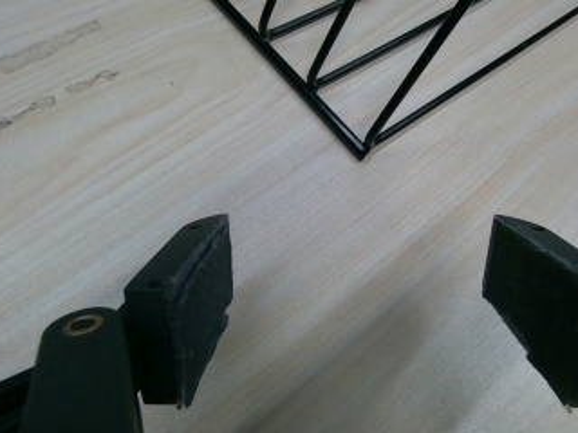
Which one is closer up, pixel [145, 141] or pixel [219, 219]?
pixel [219, 219]
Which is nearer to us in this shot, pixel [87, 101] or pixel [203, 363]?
pixel [203, 363]
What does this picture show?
It shows a pale wood-grain surface with part of a black wire frame on it, seen between the dark jaws of a gripper.
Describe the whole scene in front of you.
You are looking at a light surface with a wood-grain pattern, with your open black gripper jaws at the lower left and right. At the top, part of a black frame made of thin bars with diagonal struts comes into view. There are some brownish-grey worn marks on the surface at the upper left, and nothing is held between the jaws.
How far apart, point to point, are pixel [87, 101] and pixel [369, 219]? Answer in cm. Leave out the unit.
11.0
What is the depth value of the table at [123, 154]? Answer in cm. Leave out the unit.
14.0
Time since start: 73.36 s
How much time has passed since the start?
73.36 s have passed since the start.
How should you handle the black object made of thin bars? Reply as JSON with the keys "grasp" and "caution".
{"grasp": "close the jaws across one of the thin bars, away from where the bars join", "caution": "keep the jaws from catching in the gaps between the struts, and lift slowly because much of the frame is out of view"}
